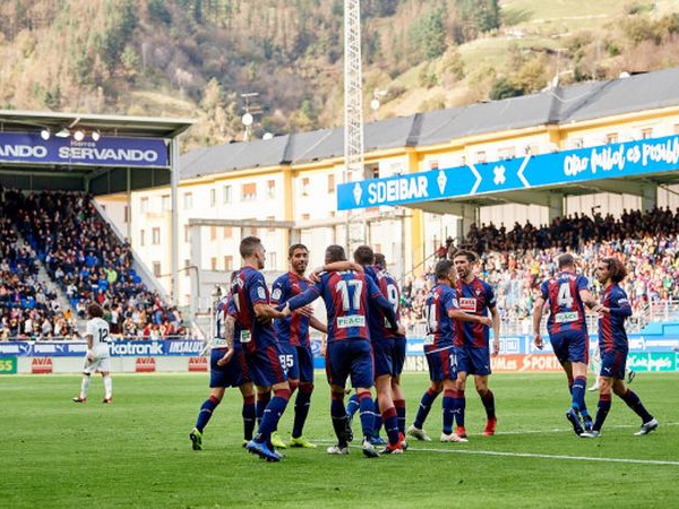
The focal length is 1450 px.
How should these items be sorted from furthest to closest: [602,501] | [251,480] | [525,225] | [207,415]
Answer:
[525,225] > [207,415] > [251,480] > [602,501]

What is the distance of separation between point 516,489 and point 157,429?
10.3 m

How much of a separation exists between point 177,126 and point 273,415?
5362cm

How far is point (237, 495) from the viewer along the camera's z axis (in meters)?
13.1

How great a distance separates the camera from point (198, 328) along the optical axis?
69.1 m

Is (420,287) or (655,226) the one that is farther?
(420,287)

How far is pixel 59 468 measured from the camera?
1601 cm

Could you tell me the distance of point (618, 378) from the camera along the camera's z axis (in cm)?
1861

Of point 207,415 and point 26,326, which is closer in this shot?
point 207,415

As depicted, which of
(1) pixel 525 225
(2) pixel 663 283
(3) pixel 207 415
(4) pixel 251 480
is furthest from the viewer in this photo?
(1) pixel 525 225

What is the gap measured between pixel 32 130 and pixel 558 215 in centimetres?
2475

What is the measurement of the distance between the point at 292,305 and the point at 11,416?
12.0 metres

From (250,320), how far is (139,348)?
156 feet

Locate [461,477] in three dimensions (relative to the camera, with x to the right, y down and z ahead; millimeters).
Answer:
(1185, 2177, 14122)

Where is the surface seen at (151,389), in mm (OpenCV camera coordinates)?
(-5068, 3638, 39080)

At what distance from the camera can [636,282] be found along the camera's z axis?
5618cm

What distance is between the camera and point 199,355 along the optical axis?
2502 inches

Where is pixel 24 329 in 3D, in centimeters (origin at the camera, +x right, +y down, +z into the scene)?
(-1378, 329, 6360)

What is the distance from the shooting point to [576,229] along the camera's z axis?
63.6 meters

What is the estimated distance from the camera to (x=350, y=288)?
16.4m

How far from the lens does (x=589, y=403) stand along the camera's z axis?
27.2 metres

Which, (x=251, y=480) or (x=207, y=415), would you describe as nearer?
(x=251, y=480)

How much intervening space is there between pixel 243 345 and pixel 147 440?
386 cm
